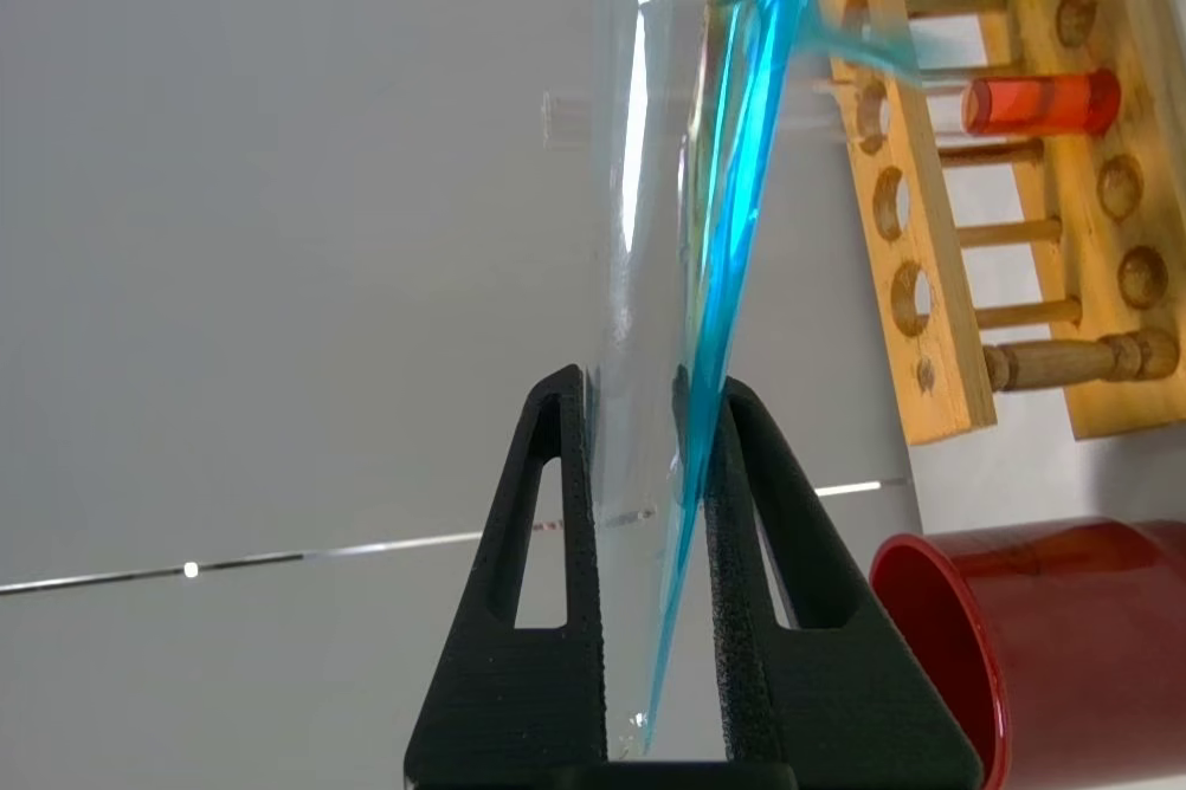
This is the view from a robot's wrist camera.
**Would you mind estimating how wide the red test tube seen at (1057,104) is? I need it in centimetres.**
Somewhere near 1.7cm.

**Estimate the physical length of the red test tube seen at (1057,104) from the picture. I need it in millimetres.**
It measures roughly 47mm.

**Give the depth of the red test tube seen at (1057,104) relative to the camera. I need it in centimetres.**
23.0cm.

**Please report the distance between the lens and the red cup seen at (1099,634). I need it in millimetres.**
It's 205mm away.

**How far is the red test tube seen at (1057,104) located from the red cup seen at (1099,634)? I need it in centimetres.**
About 15.6cm.

